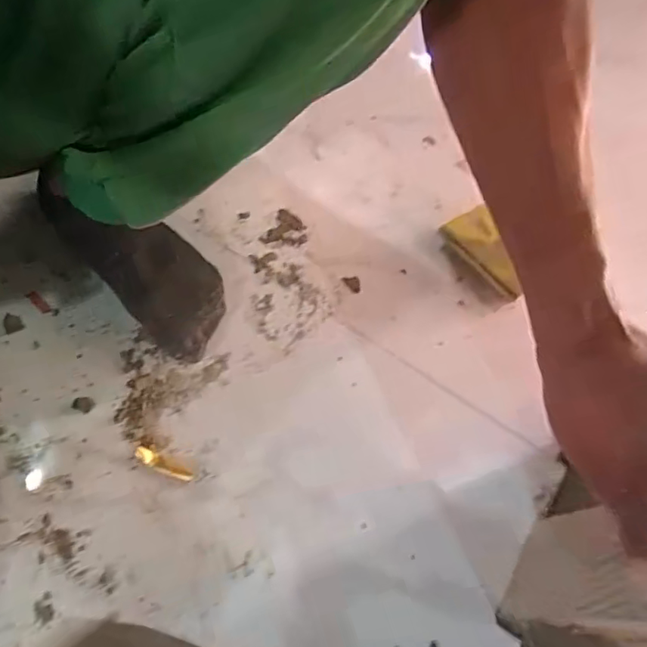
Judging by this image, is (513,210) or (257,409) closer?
(513,210)

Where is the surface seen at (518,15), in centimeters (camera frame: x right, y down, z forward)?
(9.9, -16.5, 31.3)

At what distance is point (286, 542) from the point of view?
437 mm

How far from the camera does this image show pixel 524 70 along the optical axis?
12.49 inches

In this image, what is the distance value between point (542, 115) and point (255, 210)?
35.0cm

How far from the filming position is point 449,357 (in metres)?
0.559

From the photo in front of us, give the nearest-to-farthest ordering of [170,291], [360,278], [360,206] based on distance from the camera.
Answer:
[170,291]
[360,278]
[360,206]

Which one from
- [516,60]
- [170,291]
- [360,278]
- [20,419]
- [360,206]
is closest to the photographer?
[516,60]

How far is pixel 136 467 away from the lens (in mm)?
437

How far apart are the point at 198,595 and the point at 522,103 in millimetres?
404

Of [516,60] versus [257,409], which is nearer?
[516,60]

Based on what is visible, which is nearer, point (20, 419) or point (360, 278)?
point (20, 419)

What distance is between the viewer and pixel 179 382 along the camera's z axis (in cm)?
48.4

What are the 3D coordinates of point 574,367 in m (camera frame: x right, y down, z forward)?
(0.131, 0.025, 0.321)

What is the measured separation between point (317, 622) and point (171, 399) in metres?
0.220

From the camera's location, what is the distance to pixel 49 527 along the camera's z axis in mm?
398

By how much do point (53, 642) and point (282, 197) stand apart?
490 mm

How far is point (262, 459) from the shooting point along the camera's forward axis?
1.531 ft

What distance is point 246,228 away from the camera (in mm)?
590

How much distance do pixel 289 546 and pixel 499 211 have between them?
0.299 meters

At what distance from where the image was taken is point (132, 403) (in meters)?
0.462

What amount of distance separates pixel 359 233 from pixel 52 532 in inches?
17.33

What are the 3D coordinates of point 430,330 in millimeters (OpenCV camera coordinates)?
(101, 8, 567)
